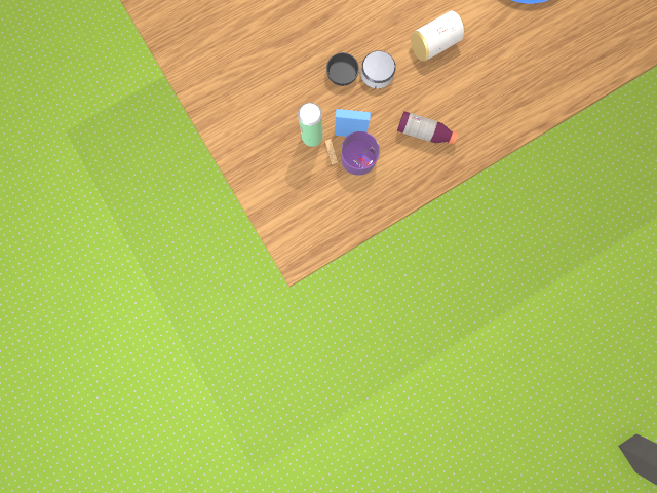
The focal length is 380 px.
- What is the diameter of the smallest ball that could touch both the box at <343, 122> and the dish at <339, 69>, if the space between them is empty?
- 103 millimetres
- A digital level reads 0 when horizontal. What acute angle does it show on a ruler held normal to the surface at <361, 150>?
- 90°
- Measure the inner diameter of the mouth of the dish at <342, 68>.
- 77 millimetres
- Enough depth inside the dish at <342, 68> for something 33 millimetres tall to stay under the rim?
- nope
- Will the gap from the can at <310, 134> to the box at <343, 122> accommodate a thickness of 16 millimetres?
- yep
